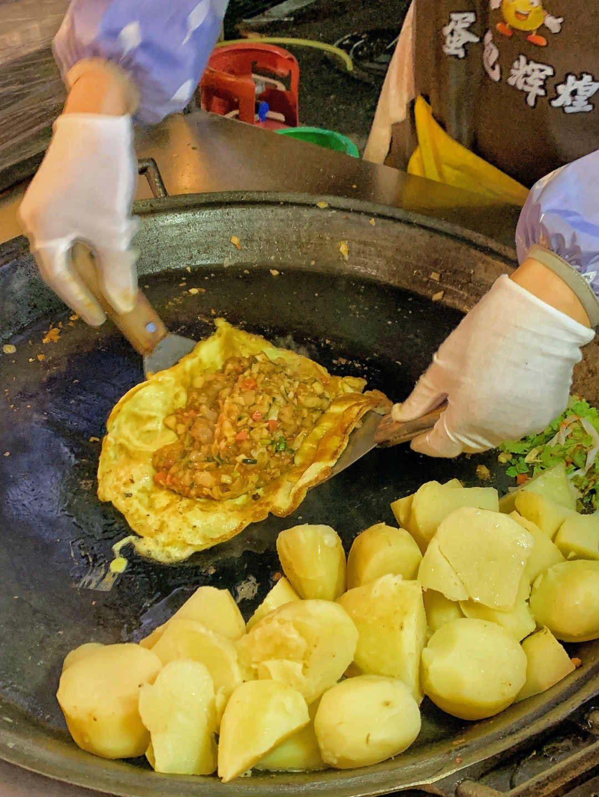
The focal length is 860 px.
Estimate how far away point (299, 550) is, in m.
0.62
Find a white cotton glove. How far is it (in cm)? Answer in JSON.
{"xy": [85, 209], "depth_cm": 64.6}
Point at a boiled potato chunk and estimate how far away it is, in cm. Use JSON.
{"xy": [389, 628], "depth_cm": 57.7}
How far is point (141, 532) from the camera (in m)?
0.69
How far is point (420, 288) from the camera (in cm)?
84.6
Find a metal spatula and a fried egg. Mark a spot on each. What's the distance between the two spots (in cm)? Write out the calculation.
Metal spatula: at (135, 319), depth ≈ 73.1 cm
Fried egg: at (151, 433), depth ≈ 74.6 cm
Gap across the image ≈ 9.9 cm
Depth gap = 74.6 - 73.1 = 1.5 cm
Straight-line distance = √(gap across the image² + depth gap²) = √(9.9² + 1.5²) = 10.0 cm
